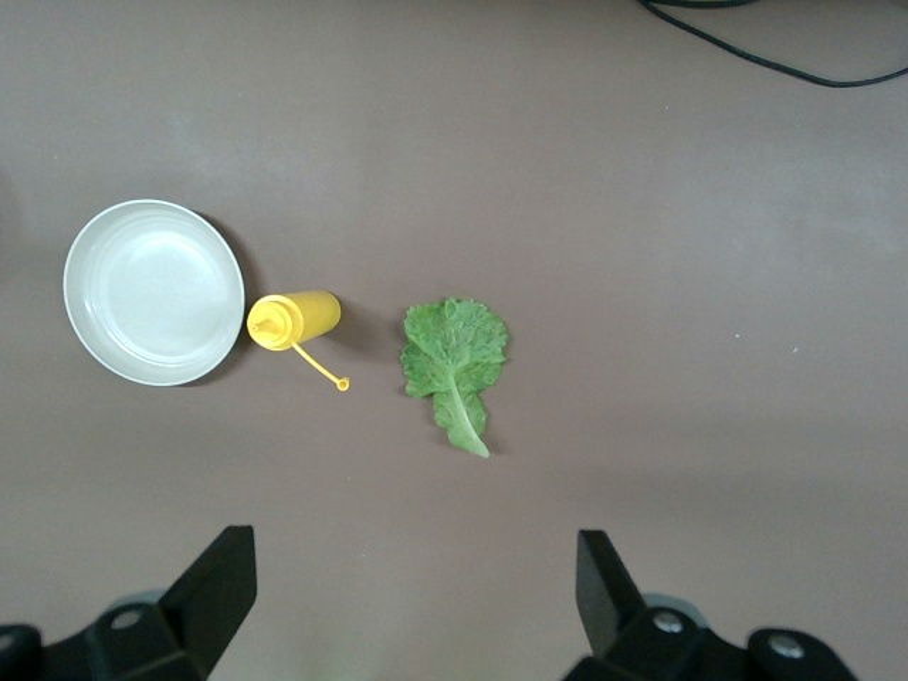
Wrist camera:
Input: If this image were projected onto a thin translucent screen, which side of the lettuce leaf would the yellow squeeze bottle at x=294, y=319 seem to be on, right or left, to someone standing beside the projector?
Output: Left
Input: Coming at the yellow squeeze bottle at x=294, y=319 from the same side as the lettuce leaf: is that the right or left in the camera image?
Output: Right
